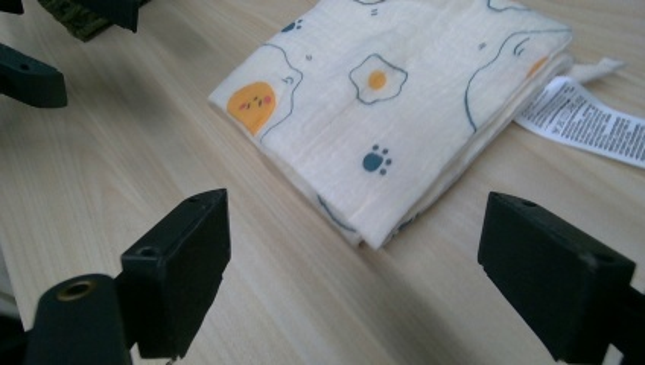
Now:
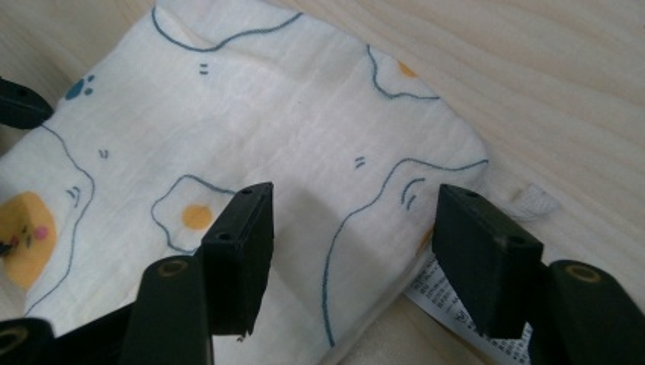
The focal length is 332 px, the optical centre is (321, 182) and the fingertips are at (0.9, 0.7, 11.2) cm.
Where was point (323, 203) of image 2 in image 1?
[458, 71]
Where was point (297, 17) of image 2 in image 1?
out of view
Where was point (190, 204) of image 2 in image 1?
[375, 70]
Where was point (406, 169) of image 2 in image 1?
[515, 37]
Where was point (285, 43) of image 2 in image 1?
out of view
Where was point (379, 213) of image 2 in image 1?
[498, 62]
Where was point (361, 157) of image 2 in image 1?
[482, 43]
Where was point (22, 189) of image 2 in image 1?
[253, 80]
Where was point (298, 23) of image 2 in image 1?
out of view
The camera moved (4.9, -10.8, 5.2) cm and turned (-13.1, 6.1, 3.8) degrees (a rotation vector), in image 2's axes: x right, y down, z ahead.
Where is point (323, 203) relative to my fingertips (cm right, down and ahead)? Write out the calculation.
Same point in image 1: (458, 71)
Lens distortion: small
Corrected for the turn = (458, 71) rotated by (13.1, -6.1, -3.8) degrees = (420, -24)
Disparity in y = -24 - 203 = -227 px
Pixels from centre = -24 - 182 = -206 px
Depth = (focal length * move down - pixels from centre * move ahead) / disparity = (332 * (-10.8) - (-206) * 5.2) / (-227) = (-3585.6 - (-1071.2)) / (-227) = -2514.4 / (-227) = 11.1 cm
Right of the camera = (x - centre x) * depth / focal length = (323 - 321) * 11.1 / 332 = 0.1 cm
Down from the camera = (y - centre y) * depth / focal length = (203 - 182) * 11.1 / 332 = 0.7 cm
Offset = (right, down, depth) - fingertips = (0.1, 0.7, 11.1) - (0.9, 0.7, 11.2) = (-0.8, 0.0, -0.1) cm
Is that point where the fingertips would close? yes
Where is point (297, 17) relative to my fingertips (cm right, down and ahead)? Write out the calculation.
Same point in image 1: out of view, so can't triangulate
Depth by eye ≈ 11.6 cm
Right of the camera = (x - centre x) * depth / focal length = (297 - 321) * 11.6 / 332 = -0.8 cm
Down from the camera = (y - centre y) * depth / focal length = (17 - 182) * 11.6 / 332 = -5.8 cm
Offset = (right, down, depth) - fingertips = (-0.8, -5.8, 11.6) - (0.9, 0.7, 11.2) = (-1.7, -6.5, 0.4) cm
Is that point where the fingertips would close? no
